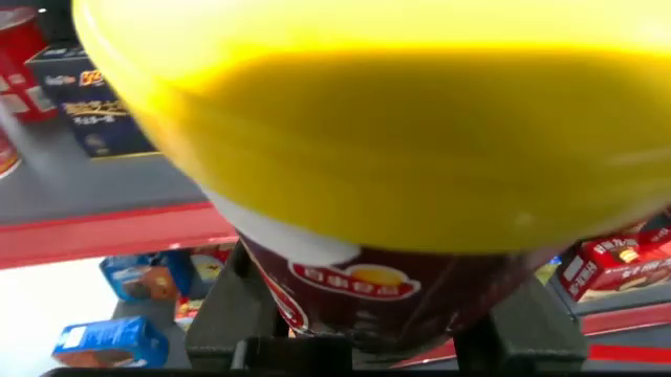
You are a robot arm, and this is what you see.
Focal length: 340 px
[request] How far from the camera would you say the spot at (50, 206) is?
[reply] about 30.3cm
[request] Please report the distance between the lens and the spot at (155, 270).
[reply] about 61.6cm
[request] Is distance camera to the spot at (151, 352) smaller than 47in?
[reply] yes
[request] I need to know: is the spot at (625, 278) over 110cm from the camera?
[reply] no
